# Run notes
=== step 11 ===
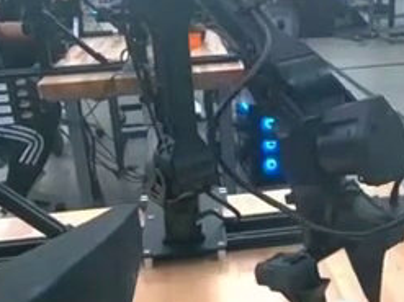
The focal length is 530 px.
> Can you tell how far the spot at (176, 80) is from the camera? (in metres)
0.69
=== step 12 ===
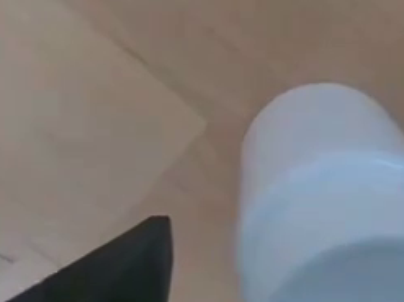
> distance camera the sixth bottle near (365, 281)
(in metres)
0.07
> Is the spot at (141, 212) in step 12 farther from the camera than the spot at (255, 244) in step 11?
No
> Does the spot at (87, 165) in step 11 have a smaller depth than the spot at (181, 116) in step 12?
No
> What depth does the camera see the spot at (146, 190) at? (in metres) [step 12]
0.14
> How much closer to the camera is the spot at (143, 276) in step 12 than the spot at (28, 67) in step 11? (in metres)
2.26
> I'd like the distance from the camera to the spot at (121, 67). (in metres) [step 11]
2.06
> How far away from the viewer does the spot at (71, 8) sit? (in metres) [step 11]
2.78
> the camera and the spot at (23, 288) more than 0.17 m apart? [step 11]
No
